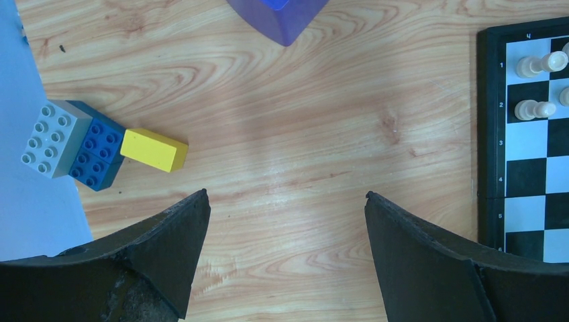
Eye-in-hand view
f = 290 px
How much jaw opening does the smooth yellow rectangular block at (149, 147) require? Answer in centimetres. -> 2.9 cm
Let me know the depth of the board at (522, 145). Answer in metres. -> 0.242 m
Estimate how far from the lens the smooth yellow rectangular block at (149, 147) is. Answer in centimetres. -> 25.9 cm
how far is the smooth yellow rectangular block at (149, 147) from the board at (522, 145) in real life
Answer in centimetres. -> 32.2 cm
